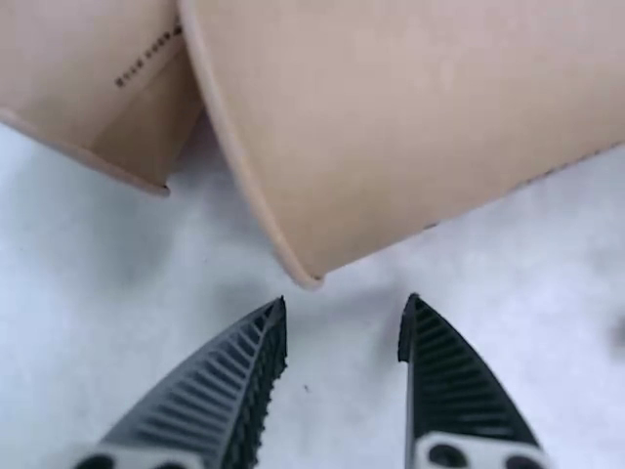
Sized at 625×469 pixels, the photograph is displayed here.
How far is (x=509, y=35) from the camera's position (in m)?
0.07

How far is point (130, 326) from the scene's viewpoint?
0.15 m

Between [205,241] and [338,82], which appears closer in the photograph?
[338,82]

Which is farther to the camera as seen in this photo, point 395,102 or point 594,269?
point 594,269

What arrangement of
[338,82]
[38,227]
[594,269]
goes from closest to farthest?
[338,82]
[594,269]
[38,227]

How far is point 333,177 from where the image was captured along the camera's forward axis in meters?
0.08

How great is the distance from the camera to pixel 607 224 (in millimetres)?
114

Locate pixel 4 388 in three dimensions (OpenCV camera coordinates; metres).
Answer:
(-0.116, 0.058, 0.166)

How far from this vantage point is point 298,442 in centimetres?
13.5

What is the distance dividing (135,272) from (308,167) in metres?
0.10

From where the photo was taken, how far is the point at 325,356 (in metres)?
0.13

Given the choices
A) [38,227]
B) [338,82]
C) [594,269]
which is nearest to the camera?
[338,82]

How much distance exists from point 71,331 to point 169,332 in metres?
0.04

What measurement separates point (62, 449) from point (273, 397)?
85 millimetres

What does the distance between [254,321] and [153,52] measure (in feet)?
0.22

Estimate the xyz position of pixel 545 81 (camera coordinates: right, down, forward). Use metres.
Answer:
(0.038, -0.025, 0.072)

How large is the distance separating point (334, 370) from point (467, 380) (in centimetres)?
5.2

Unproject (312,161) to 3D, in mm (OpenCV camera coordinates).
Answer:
(0, -13, 76)

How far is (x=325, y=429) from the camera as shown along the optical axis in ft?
0.43

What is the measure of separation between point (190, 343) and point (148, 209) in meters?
0.05

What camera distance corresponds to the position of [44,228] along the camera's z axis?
0.16 metres

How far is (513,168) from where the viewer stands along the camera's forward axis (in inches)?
3.25
